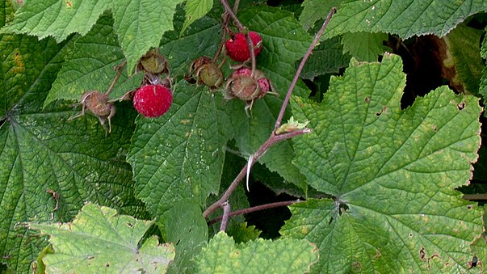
(1) What's the minimum gripper opening that fits around the red raspberry at (153, 100)? I need it in millimetres. Format: JSON
Solution: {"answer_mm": 16}
(2) The red raspberry at (153, 100) is how far from the camera? I need it in millimetres. Format: JSON
Solution: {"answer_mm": 411}
(3) The berry cluster length? I need it in millimetres. Format: JSON
Solution: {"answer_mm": 78}
(4) Please report the distance between the lens and the berry cluster. I need it in millimetres. Format: JSON
Solution: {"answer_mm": 424}
(5) Measure the width of the ripe red berry at (242, 46) from the image. I need it in millimetres. Format: JSON
Solution: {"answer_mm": 16}
(6) Find the distance between the ripe red berry at (242, 46) and the camera. I need it in millimetres. Format: JSON
Solution: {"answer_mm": 424}
